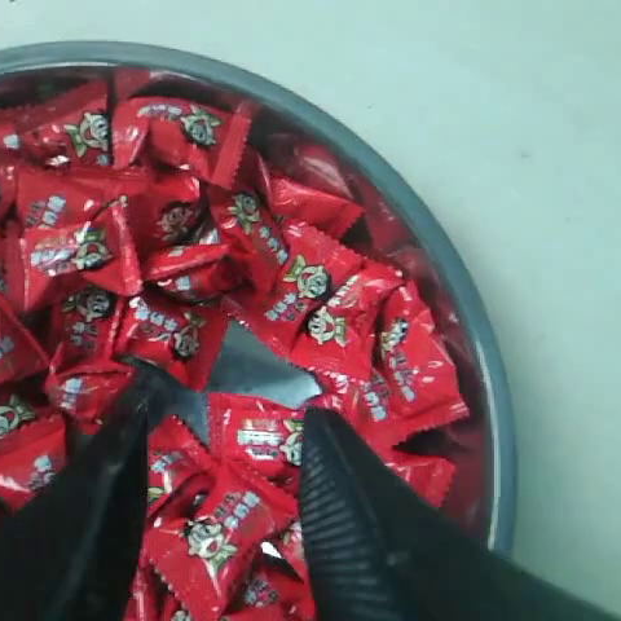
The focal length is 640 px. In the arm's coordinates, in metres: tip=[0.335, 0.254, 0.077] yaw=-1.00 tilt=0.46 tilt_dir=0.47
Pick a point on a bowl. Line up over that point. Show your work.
Bowl: at (313, 148)
Going straight down, the gripper lands at: (209, 409)
Error right in the image ≈ 0.032 m
Error up in the image ≈ 0.084 m
Image right, in the arm's axes = (cos(yaw), sin(yaw)) = (cos(-1.00), sin(-1.00)) = (0.540, -0.841)
Image up, in the arm's axes = (-sin(yaw), cos(yaw)) = (0.841, 0.540)
Move = error right × image right + error up × image up = 0.032 × (0.540, -0.841) + 0.084 × (0.841, 0.540) = (0.088, 0.018) m
Goal = tip + move = (0.335, 0.254) + (0.088, 0.018) = (0.423, 0.272) m
Length of the move = √(0.088² + 0.018²) = 0.090 m
Already lined up (within 0.02 m)? 0.090 ≥ 0.02, so no
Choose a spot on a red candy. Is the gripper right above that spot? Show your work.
Red candy: at (198, 139)
Going straight down, the gripper lands at: (209, 409)
Error right in the image ≈ -0.006 m
Error up in the image ≈ 0.082 m
Image right, in the arm's axes = (cos(yaw), sin(yaw)) = (cos(-1.00), sin(-1.00)) = (0.540, -0.841)
Image up, in the arm's axes = (-sin(yaw), cos(yaw)) = (0.841, 0.540)
Move = error right × image right + error up × image up = -0.006 × (0.540, -0.841) + 0.082 × (0.841, 0.540) = (0.066, 0.049) m
Goal = tip + move = (0.335, 0.254) + (0.066, 0.049) = (0.401, 0.303) m
Length of the move = √(0.066² + 0.049²) = 0.082 m
Lined up (within 0.02 m)? 0.082 ≥ 0.02, so no
